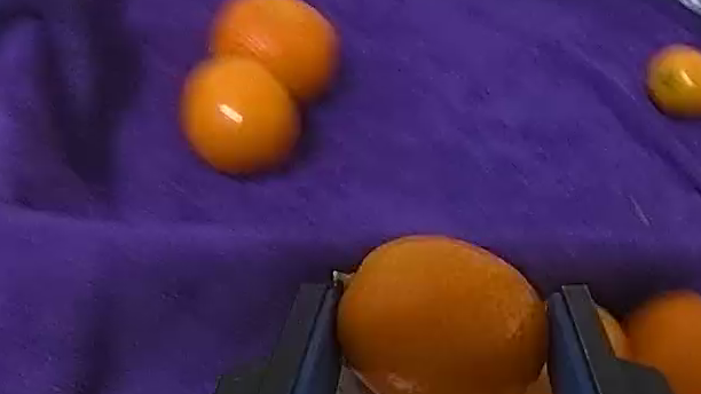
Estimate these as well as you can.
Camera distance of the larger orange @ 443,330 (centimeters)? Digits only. 10.9
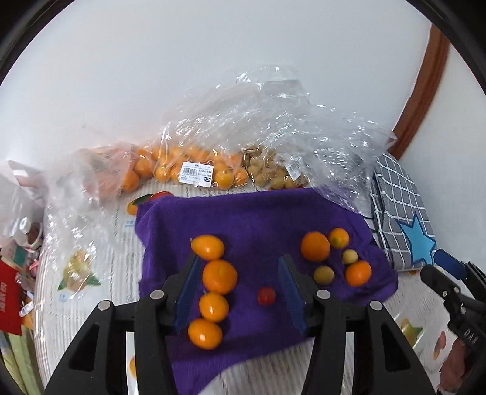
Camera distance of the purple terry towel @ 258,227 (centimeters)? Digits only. 27.9
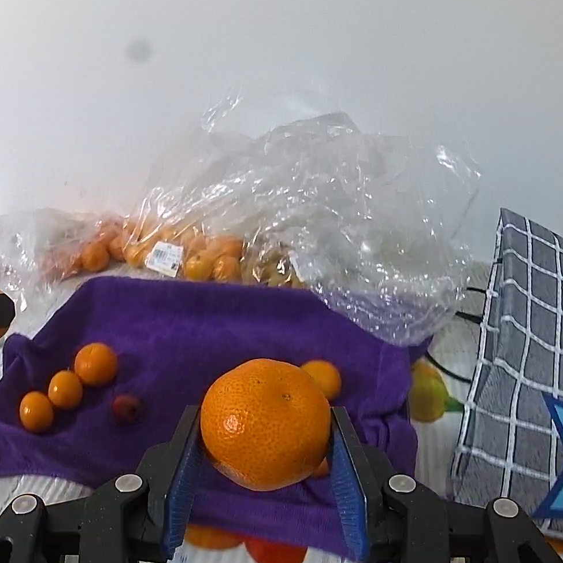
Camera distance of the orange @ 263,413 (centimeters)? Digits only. 10.0
